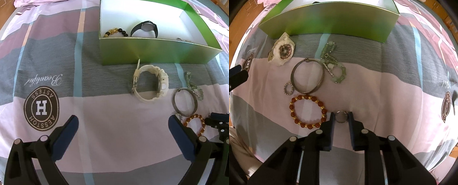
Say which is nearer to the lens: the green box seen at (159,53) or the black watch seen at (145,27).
the green box

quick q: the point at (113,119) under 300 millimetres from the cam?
yes

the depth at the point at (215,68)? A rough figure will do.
213 millimetres

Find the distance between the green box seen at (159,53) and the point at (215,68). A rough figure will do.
219 millimetres

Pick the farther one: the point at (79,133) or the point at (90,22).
the point at (90,22)

